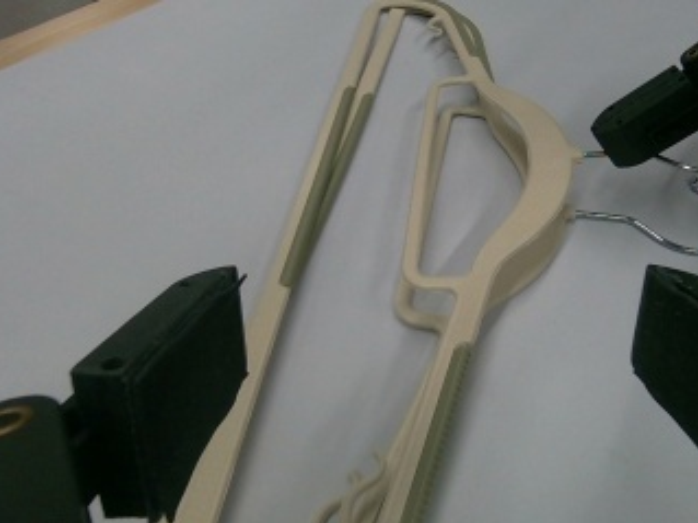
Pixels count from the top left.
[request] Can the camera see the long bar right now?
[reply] yes
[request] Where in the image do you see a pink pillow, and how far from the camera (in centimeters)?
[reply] not in frame
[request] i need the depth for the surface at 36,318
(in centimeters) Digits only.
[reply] 21.1
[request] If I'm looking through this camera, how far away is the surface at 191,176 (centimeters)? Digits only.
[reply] 26.2
